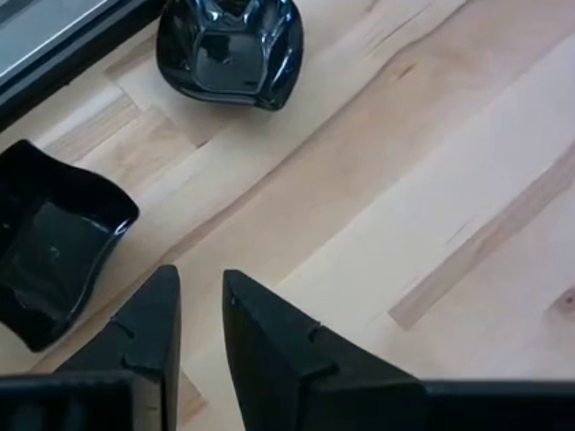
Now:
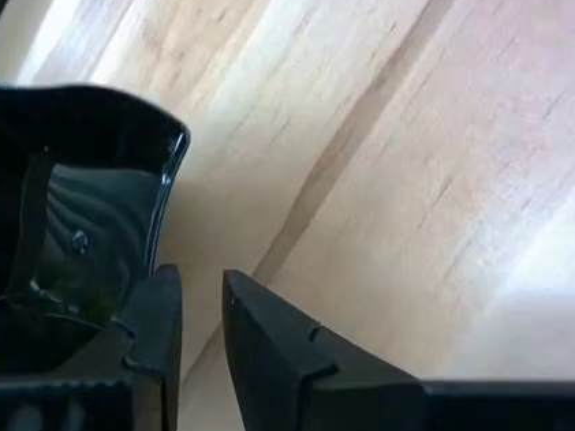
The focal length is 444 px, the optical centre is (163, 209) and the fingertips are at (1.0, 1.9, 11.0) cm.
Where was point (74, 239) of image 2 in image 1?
[49, 251]
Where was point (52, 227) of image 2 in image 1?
[35, 239]
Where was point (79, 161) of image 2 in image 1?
[70, 208]
